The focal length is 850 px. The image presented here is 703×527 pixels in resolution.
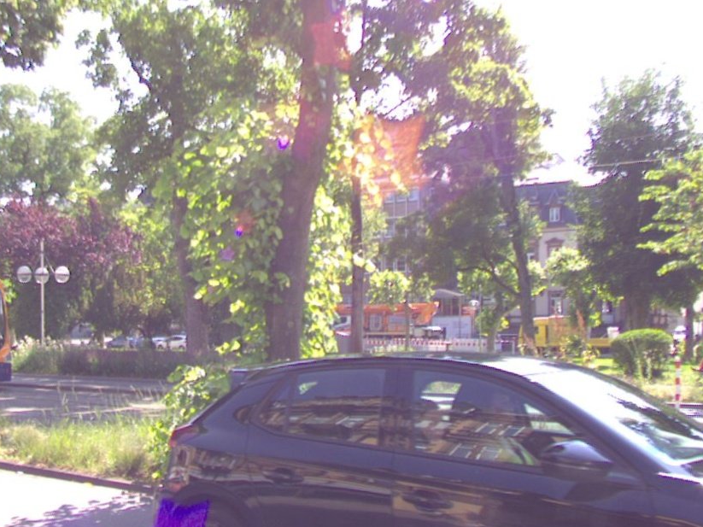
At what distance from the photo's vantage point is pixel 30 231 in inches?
1435

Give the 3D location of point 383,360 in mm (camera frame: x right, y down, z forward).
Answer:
(153, 472, 4315)

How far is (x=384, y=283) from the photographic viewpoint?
9.60 m

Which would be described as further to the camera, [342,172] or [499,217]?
[499,217]

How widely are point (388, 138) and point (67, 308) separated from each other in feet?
103

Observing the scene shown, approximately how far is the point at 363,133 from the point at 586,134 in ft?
129

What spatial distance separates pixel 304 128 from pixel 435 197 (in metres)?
36.5

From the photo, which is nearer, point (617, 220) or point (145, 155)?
point (145, 155)

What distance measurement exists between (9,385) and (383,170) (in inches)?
658

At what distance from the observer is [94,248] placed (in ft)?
126

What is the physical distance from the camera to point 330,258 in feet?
28.6

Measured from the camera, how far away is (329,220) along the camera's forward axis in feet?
30.0

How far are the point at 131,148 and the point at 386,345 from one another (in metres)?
25.7

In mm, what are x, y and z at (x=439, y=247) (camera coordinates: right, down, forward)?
(4242, -732, 44451)

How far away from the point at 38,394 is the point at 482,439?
58.3 feet

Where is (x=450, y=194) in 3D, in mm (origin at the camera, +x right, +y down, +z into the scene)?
(4635, -3216, 43467)

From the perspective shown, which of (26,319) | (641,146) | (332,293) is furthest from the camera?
(641,146)

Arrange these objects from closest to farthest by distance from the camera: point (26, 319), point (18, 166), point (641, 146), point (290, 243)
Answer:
point (290, 243)
point (26, 319)
point (641, 146)
point (18, 166)

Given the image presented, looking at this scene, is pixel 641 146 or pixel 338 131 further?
pixel 641 146

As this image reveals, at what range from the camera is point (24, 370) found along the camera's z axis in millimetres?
27974

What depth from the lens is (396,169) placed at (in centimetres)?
894

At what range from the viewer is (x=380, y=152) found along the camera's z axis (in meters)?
8.96

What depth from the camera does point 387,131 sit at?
9076 mm
